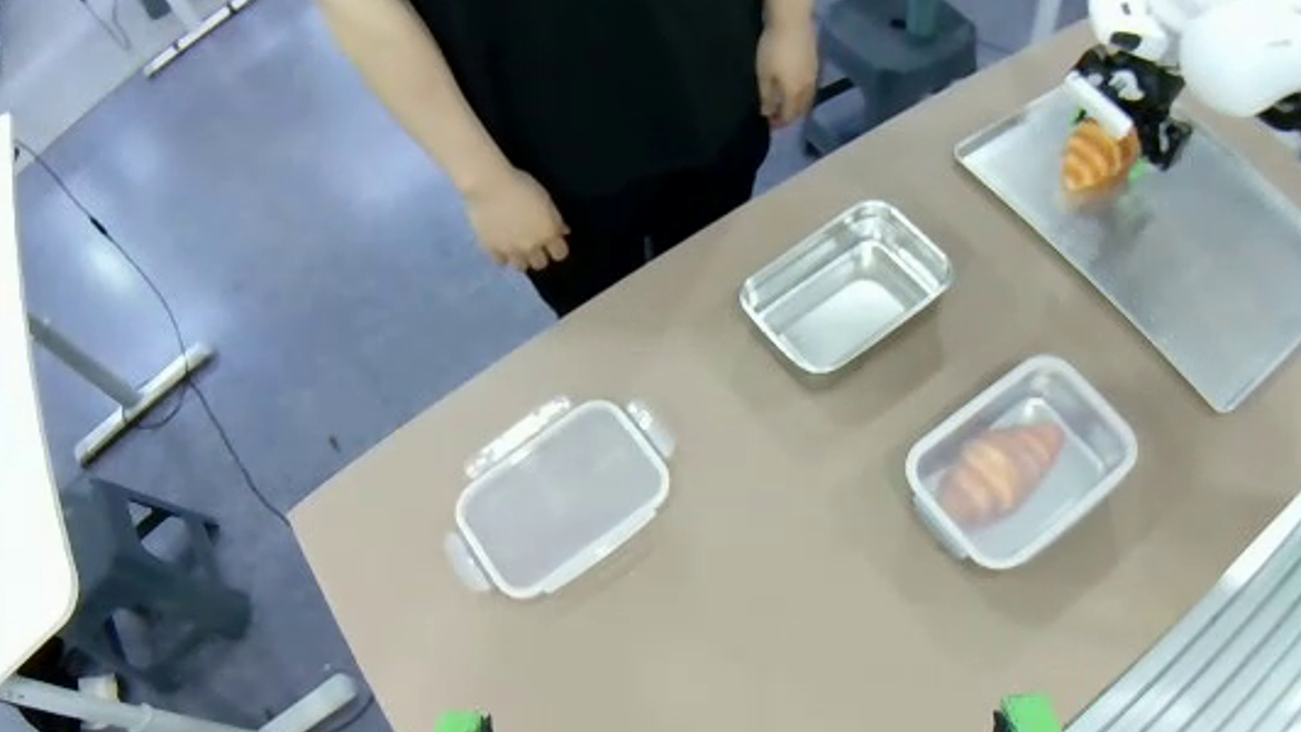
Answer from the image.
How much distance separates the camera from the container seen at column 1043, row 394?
Maybe 787 millimetres.
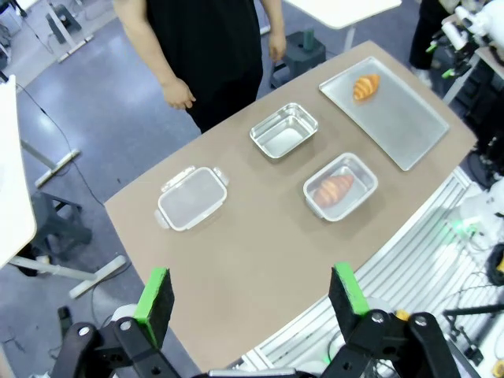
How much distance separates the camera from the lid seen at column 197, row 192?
Maybe 806 millimetres.
